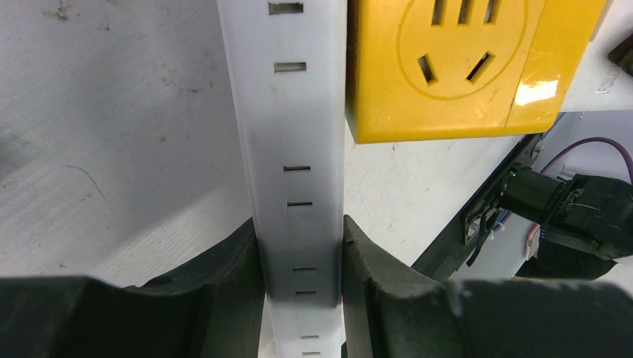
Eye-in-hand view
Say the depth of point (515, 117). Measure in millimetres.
90 mm
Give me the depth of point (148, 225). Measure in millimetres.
145 mm
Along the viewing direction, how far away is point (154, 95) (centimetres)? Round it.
13 cm
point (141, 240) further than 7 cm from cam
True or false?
true
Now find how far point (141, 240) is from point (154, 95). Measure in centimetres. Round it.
7 cm
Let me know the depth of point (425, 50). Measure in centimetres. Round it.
8 cm
